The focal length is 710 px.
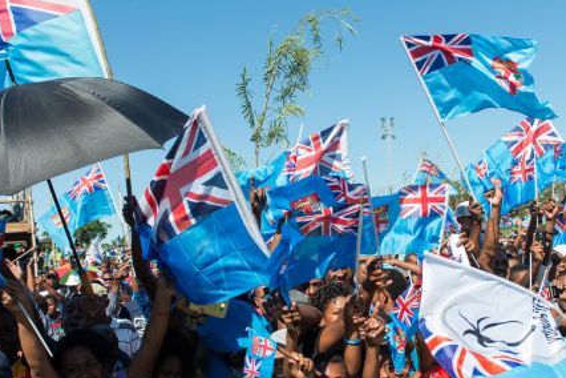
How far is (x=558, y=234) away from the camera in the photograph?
32.2 feet

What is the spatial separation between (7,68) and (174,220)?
7.66ft

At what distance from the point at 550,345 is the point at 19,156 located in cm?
267

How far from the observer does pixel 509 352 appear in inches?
128

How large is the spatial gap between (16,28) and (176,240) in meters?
2.46

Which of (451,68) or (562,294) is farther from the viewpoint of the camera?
(451,68)

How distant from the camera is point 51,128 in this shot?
360 centimetres

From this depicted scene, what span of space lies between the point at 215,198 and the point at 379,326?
113 cm

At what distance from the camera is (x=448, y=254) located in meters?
7.36

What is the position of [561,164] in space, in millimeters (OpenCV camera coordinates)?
(4133, -359, 10545)

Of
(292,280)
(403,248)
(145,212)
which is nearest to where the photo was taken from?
(145,212)

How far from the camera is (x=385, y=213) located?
7.18 m

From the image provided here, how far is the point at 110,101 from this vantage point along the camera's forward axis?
3967 millimetres

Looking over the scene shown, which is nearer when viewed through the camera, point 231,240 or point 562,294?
point 231,240

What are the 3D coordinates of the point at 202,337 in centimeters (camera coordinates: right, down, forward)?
(-53, 97, 462)

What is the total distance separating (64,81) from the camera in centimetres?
416

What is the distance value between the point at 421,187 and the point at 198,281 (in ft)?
12.2

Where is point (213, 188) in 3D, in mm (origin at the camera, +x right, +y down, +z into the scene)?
(-383, 0, 3949)

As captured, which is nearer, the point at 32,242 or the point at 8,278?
the point at 8,278

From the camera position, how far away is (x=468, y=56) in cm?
782

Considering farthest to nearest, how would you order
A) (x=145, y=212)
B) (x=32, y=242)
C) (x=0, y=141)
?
(x=32, y=242), (x=145, y=212), (x=0, y=141)

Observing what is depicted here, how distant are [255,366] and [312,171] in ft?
13.6

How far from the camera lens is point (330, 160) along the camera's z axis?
8.05 metres
